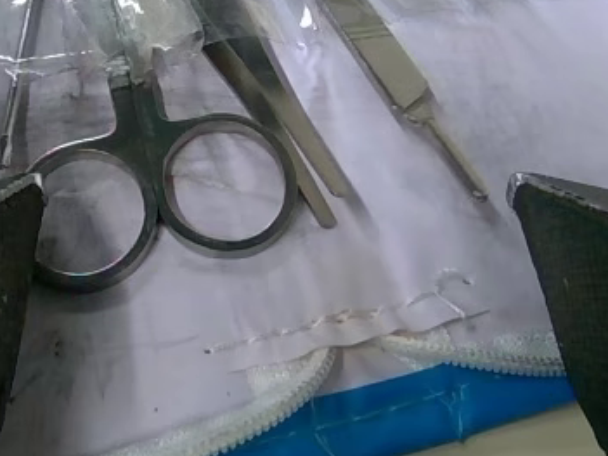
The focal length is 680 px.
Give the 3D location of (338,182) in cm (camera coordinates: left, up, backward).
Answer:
(-0.5, 0.7, -10.1)

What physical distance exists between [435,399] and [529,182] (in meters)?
0.03

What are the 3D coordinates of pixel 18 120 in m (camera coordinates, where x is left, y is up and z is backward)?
(0.045, 0.017, -0.101)

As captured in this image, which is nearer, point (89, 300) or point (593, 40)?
point (89, 300)

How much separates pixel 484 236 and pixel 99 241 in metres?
0.05

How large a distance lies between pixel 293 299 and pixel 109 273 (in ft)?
0.08

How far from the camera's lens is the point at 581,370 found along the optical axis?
0.09 meters

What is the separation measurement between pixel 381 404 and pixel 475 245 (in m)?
0.03

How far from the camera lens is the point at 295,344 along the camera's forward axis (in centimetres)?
8.7

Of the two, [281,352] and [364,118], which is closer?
[281,352]

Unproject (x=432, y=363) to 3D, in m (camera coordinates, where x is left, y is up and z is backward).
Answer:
(-0.016, -0.017, -0.090)

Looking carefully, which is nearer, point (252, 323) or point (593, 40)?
point (252, 323)

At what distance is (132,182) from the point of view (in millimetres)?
98

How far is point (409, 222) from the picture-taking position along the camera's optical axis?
0.10m

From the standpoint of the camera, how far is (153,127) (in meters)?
0.10

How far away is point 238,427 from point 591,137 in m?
0.07

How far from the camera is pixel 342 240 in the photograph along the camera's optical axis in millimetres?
96

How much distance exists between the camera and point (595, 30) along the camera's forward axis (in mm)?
127

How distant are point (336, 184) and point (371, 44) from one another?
0.03m

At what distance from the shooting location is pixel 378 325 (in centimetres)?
9.0

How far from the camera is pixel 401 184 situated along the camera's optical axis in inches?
4.00
